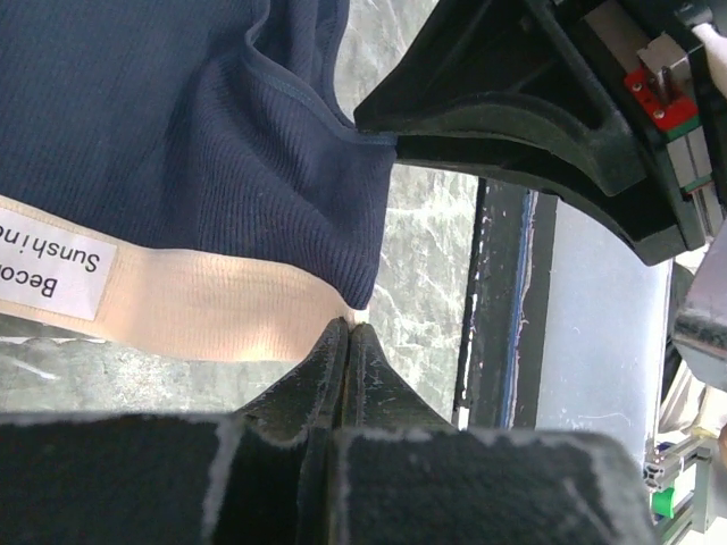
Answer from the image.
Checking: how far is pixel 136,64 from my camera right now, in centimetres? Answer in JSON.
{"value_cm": 18.1}

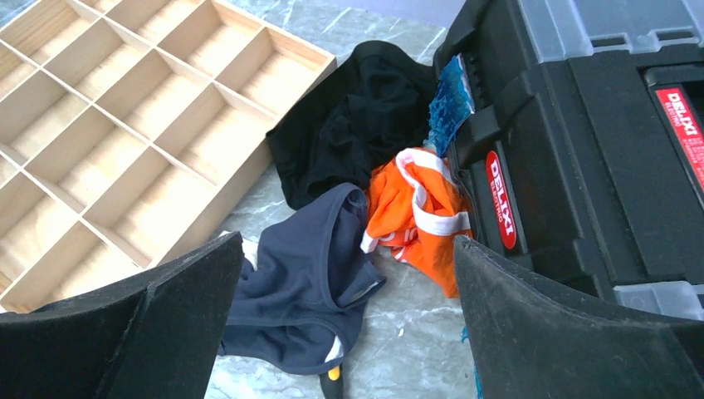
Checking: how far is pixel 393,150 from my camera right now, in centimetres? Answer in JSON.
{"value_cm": 41.5}

